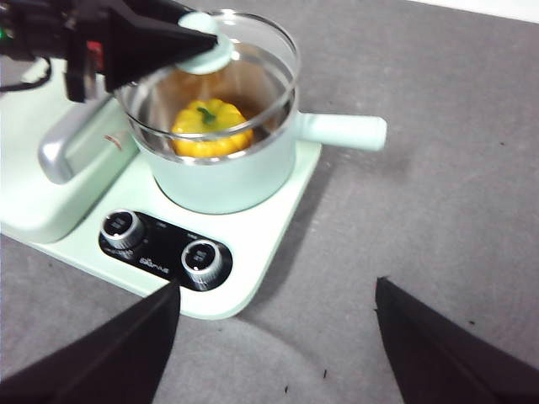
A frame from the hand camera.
Q1. Along the gripper's pointing direction, how far is the fingertip plane from the steamer at (x=228, y=180)?
A. 90 mm B. 319 mm C. 210 mm D. 138 mm
A1. C.

Q2. Does the steamer at (x=228, y=180) appear on the left or right relative to the tool tip?
A. right B. left
A2. B.

